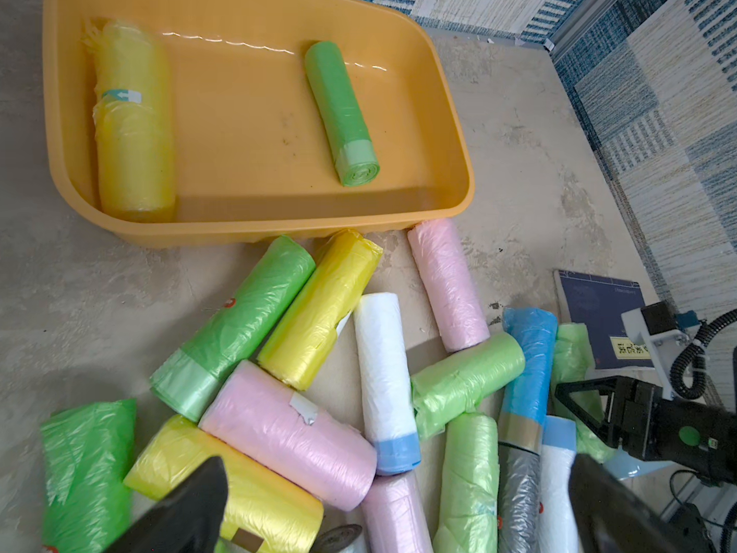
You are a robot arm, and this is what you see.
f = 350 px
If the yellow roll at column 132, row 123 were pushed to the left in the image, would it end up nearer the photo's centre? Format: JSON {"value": "no"}
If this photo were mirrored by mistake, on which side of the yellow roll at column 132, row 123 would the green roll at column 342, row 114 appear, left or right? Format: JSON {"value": "left"}
